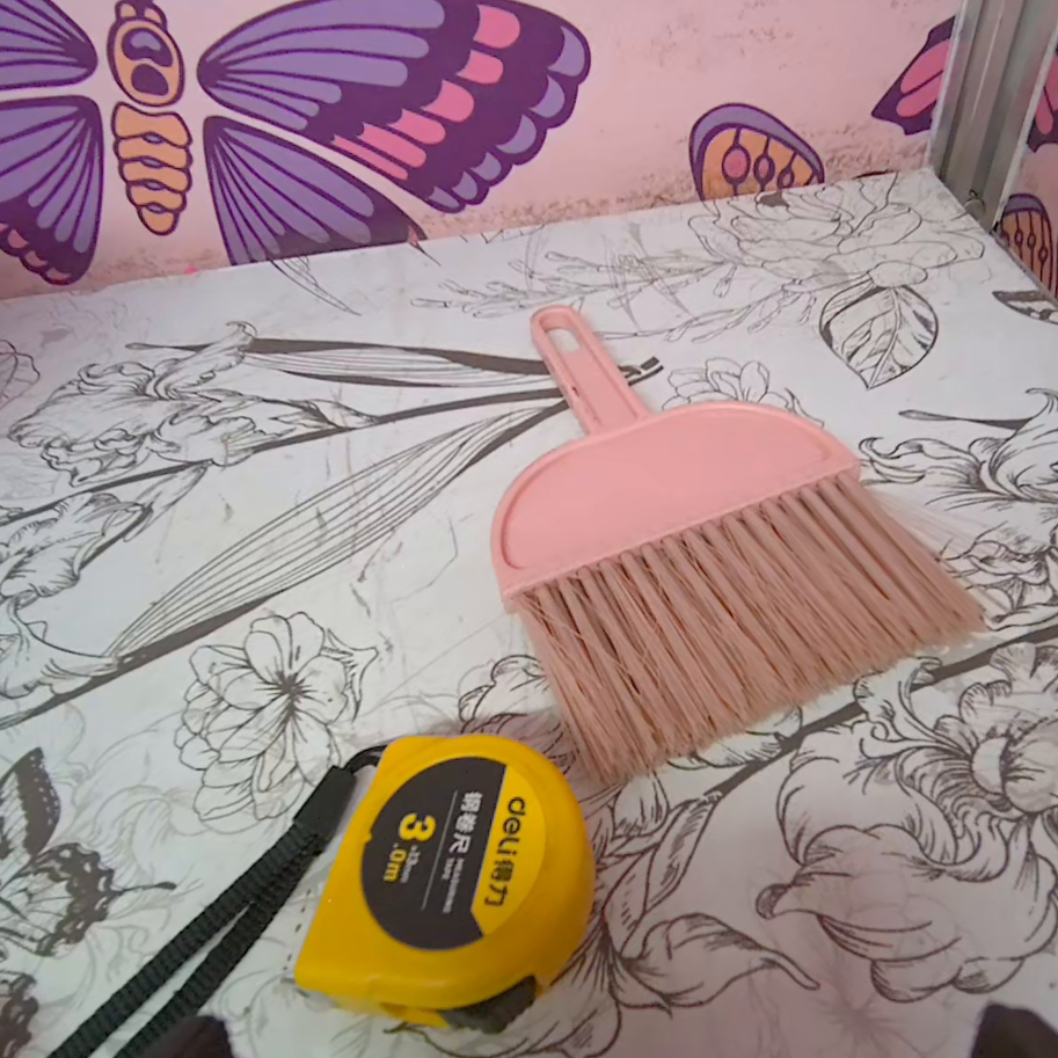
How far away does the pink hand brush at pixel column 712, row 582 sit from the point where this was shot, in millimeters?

225 millimeters

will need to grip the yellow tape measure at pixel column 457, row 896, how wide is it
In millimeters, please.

54 millimeters

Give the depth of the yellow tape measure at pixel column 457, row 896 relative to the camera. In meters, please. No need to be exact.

0.16 meters

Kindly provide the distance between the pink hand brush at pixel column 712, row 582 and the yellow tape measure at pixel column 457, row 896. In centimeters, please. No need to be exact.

11 centimeters

